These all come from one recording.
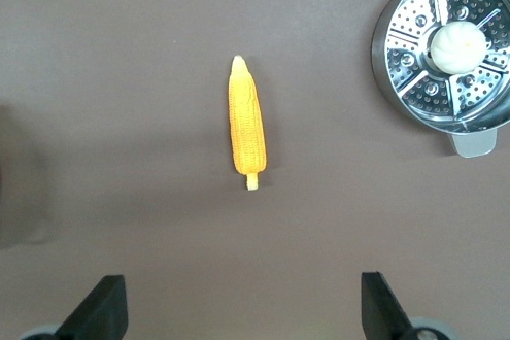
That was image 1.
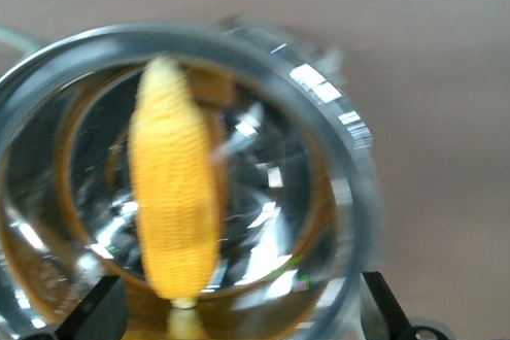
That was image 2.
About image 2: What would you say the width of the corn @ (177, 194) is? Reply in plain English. The breadth of the corn @ (177, 194) is about 5 cm.
